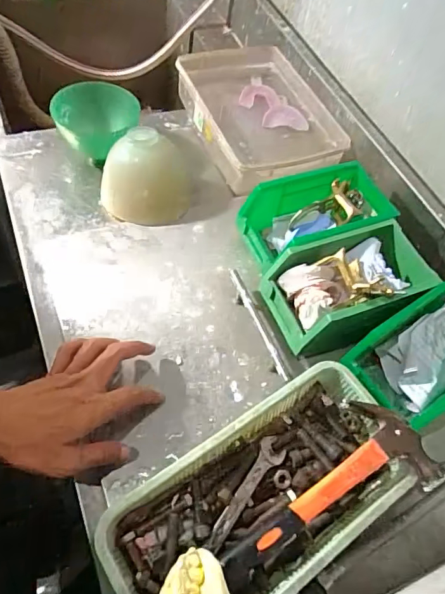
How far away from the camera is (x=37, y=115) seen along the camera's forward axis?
1.053m

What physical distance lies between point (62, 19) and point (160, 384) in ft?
3.577

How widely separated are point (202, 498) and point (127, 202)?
377 mm

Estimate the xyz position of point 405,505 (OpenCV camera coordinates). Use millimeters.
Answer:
(182, 207, 442)

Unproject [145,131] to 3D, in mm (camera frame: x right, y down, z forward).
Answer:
(-97, -208, 561)

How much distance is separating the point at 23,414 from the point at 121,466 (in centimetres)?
11.5

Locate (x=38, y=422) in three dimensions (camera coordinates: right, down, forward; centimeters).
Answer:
(-15.4, 10.5, 37.3)

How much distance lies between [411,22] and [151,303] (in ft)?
1.551

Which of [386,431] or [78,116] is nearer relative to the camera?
[386,431]

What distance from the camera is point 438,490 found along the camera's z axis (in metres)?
0.443

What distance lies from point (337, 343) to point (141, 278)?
24.7cm

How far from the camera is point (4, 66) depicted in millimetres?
926

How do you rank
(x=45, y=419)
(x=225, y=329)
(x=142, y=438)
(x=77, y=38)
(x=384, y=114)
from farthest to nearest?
1. (x=77, y=38)
2. (x=384, y=114)
3. (x=225, y=329)
4. (x=142, y=438)
5. (x=45, y=419)

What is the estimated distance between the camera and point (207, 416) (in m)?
0.469

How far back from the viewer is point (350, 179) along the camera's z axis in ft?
1.855

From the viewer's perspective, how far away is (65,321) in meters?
0.520

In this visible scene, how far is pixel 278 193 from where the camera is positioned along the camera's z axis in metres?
0.551

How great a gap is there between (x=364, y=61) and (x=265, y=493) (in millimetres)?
583

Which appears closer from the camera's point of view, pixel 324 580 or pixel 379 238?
pixel 324 580

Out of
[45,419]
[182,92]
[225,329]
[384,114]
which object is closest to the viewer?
[45,419]

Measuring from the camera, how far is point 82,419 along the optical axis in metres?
0.391

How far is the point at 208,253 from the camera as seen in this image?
1.916ft

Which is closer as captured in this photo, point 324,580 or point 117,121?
point 324,580
